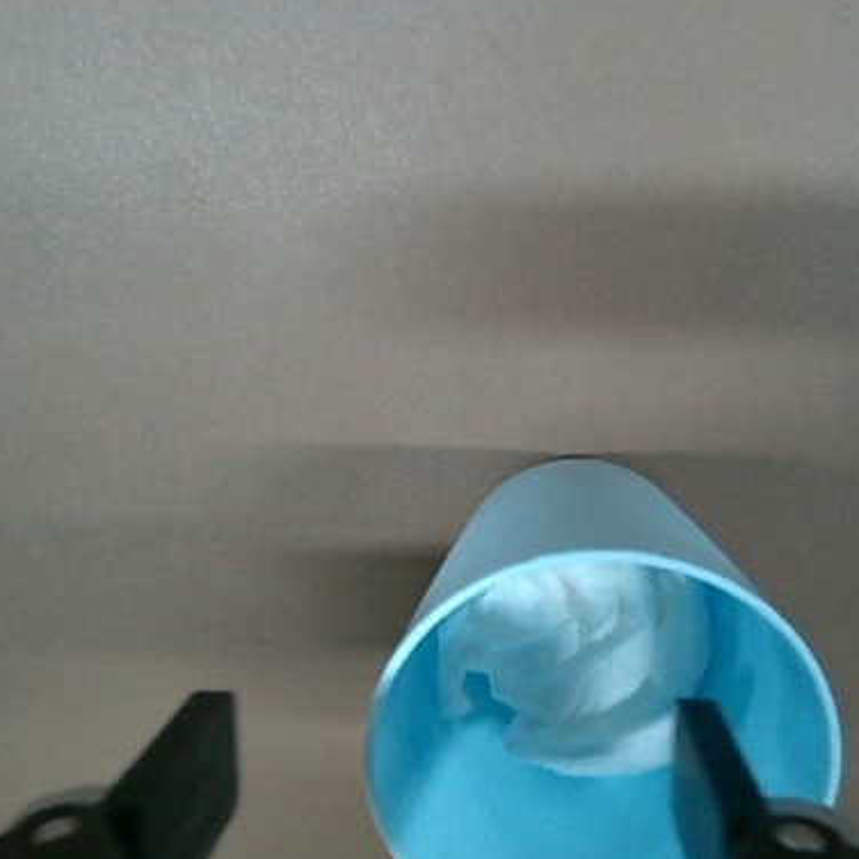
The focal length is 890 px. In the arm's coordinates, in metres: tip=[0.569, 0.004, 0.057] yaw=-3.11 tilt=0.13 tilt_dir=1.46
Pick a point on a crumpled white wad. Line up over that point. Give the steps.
Crumpled white wad: at (572, 665)
Spot straight below the gripper: (466, 666)
Gap right in the picture ≈ 0.023 m
Gap up in the picture ≈ 0.000 m
Picture right, in the arm's axes = (cos(yaw), sin(yaw)) = (cos(-3.11), sin(-3.11)) = (-1.000, -0.032)
Picture up, in the arm's axes = (-sin(yaw), cos(yaw)) = (0.032, -1.000)
Move = gap right * picture right + gap up * picture up = 0.023 * (-1.000, -0.032) + 0.000 * (0.032, -1.000) = (-0.023, -0.001) m
Goal = tip + move = (0.569, 0.004) + (-0.023, -0.001) = (0.546, 0.003) m
Distance to move = sqrt((-0.023)^2 + (-0.001)^2) = 0.023 m
Lined up before moving (within 0.02 m)? 0.023 >= 0.02, so no
